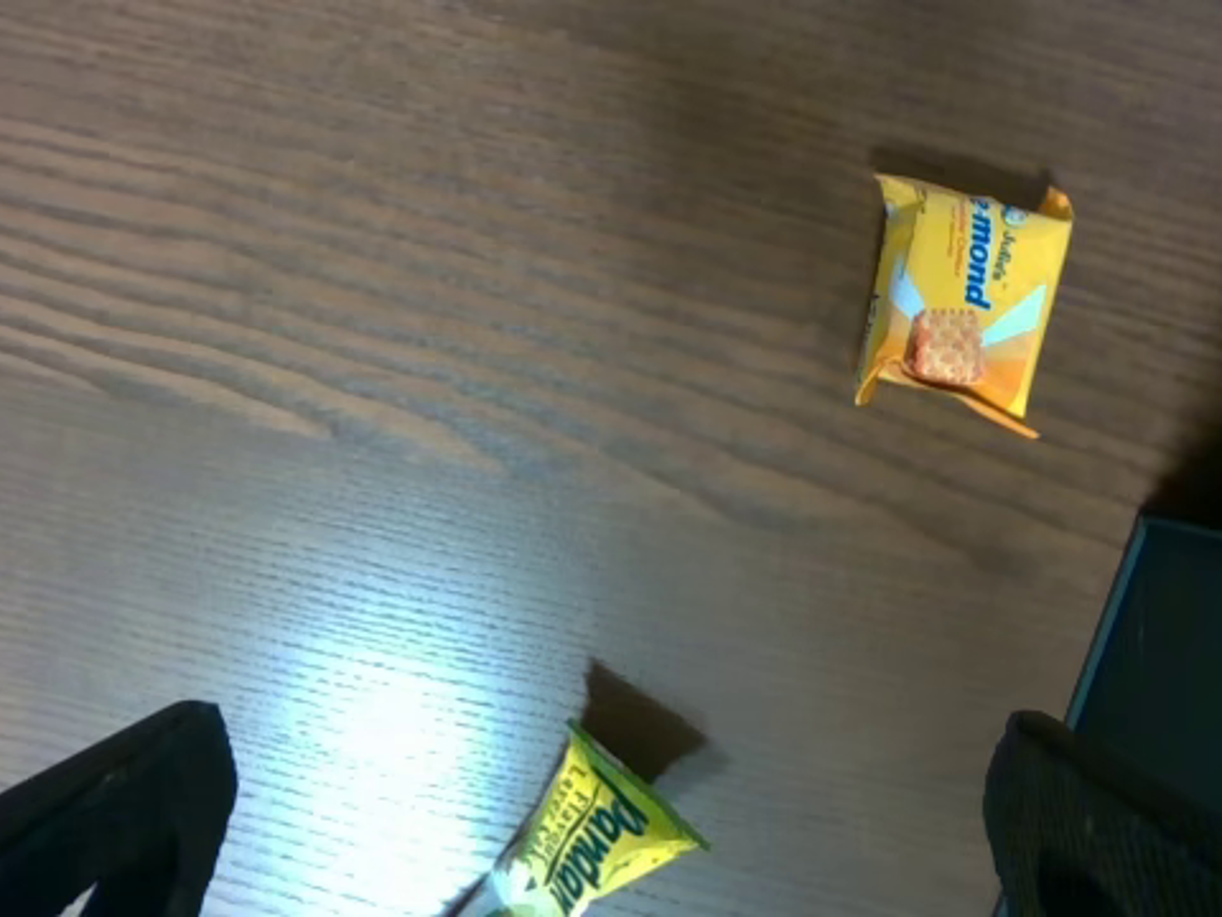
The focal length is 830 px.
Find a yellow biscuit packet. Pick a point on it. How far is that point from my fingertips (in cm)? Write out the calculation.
Where the fingertips would meet: pixel (595, 753), depth: about 9.5 cm
Yellow biscuit packet: pixel (973, 253), depth: about 24.3 cm
Forward = object depth - fingertip depth = 24.3 - 9.5 = 14.8 cm
Right of the fingertips: about 11.0 cm
Down from the fingertips: about -9.5 cm
Straight-line distance = sqrt(forward^2 + right^2 + down^2) = sqrt(14.8^2 + 11.0^2 + (-9.5)^2) = 20.7 cm
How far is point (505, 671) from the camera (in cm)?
28.0
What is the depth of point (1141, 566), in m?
0.271
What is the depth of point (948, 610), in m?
0.281
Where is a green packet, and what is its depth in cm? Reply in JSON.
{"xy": [602, 836], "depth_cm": 24.9}
